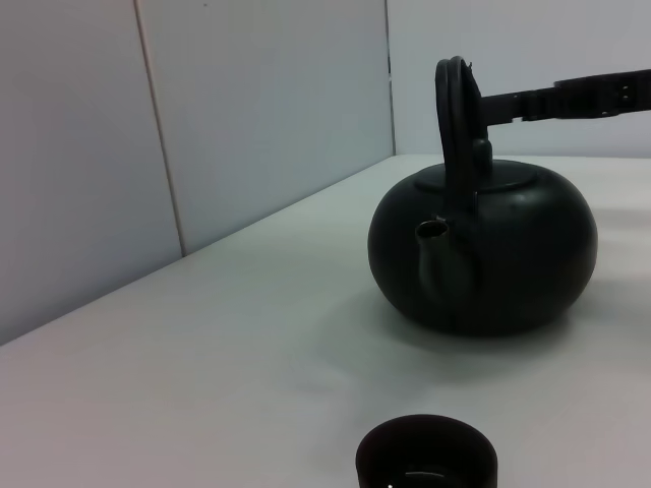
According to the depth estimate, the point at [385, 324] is 15.3 in from the camera.
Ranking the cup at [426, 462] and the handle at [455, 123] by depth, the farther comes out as the handle.
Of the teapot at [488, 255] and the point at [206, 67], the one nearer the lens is the teapot at [488, 255].
